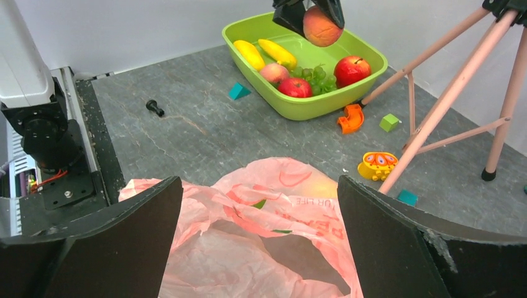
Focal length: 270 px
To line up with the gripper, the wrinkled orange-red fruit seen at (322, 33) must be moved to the left in this image.
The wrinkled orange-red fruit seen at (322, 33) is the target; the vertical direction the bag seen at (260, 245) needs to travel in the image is up.
